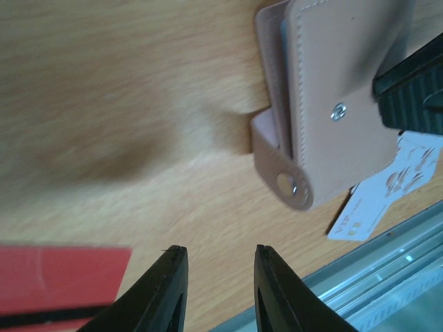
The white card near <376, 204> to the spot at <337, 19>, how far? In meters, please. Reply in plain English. The white card near <376, 204> and the spot at <337, 19> sit about 0.156 metres from each other.
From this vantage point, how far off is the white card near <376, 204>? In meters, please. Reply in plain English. Relative to the camera, the white card near <376, 204> sits at a depth of 0.206 metres.
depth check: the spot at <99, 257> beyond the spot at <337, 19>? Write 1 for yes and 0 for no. 1
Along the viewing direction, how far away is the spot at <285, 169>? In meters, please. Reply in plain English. The spot at <285, 169> is at a depth of 0.122 metres.
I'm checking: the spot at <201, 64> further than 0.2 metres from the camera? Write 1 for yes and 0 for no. 0
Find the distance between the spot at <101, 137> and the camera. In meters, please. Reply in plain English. Relative to the camera, the spot at <101, 137> sits at a depth of 0.102 metres.
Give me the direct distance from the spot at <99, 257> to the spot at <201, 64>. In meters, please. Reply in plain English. Measured in 3D, the distance from the spot at <99, 257> to the spot at <201, 64> is 0.099 metres.
